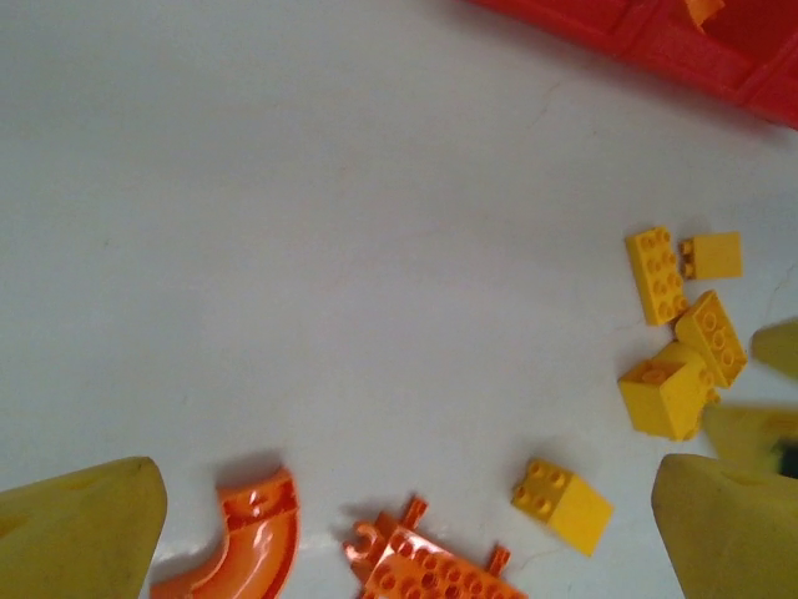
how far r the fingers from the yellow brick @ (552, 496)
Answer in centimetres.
20.0cm
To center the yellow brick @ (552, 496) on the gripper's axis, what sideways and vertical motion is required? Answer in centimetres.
right by 8.0cm and down by 13.7cm
